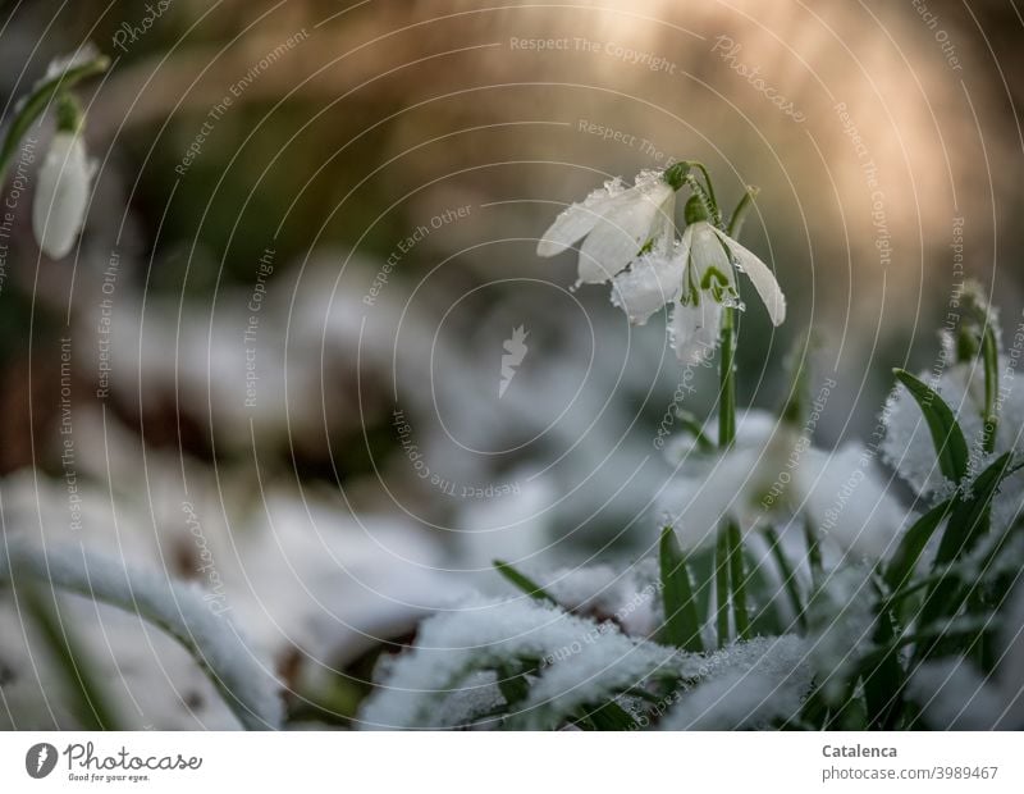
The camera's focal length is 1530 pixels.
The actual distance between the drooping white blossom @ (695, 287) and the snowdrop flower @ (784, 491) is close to 3.8cm.
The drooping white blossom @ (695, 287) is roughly 2.2cm across.
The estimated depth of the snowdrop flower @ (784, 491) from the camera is 22.6cm.
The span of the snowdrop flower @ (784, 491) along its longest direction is 3.4cm.
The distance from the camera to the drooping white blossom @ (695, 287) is 20.6cm.
